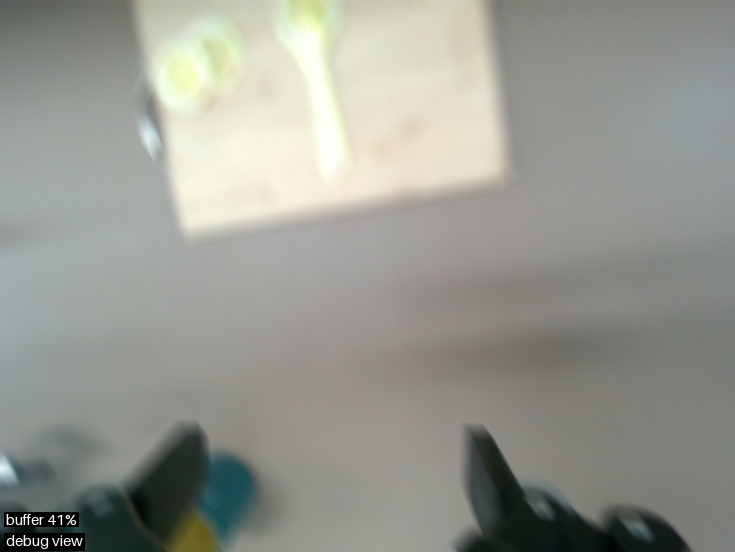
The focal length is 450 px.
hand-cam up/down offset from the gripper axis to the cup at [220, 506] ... Down: 8.1 in
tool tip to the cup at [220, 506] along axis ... 10.5 in
